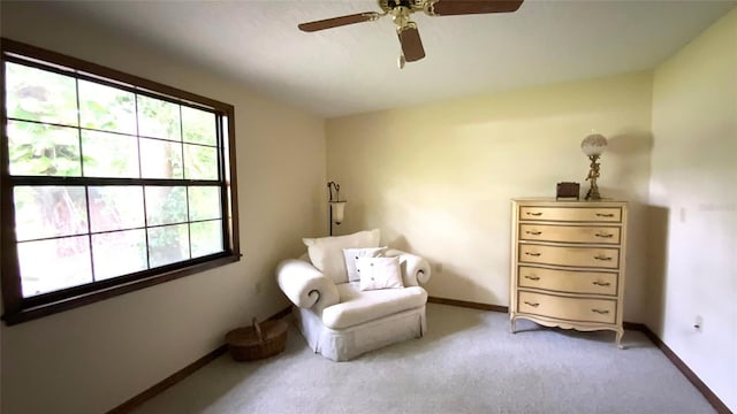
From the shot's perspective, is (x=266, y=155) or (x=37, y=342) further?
(x=266, y=155)

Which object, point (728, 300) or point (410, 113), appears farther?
point (410, 113)

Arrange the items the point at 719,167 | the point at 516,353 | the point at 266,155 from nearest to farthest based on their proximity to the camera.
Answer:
1. the point at 719,167
2. the point at 516,353
3. the point at 266,155

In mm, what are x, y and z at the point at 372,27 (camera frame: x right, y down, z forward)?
(24, -1078, 1846)

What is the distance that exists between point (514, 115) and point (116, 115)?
3.38 meters

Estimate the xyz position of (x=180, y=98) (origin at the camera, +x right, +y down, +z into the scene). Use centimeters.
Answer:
(-141, -82, 231)

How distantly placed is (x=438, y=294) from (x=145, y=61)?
137 inches

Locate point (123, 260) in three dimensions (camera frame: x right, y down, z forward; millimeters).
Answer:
(-1626, 356, 2051)

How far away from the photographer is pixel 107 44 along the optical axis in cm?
187

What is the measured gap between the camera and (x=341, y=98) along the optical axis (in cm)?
326

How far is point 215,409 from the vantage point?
6.47 ft

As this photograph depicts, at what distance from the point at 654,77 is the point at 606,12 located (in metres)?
1.50

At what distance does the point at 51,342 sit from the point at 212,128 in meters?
1.79

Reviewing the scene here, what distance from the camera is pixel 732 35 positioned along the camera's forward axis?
5.86 ft

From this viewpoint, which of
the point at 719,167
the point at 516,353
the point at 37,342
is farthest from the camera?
the point at 516,353

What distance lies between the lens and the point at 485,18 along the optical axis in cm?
177

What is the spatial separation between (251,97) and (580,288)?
11.1 ft

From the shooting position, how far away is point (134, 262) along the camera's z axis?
2.11 meters

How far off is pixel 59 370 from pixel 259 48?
7.28ft

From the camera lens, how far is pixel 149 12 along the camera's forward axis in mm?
1649

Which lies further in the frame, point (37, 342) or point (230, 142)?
point (230, 142)

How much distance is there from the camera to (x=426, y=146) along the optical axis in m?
3.63

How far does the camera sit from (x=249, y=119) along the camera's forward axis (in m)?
2.94
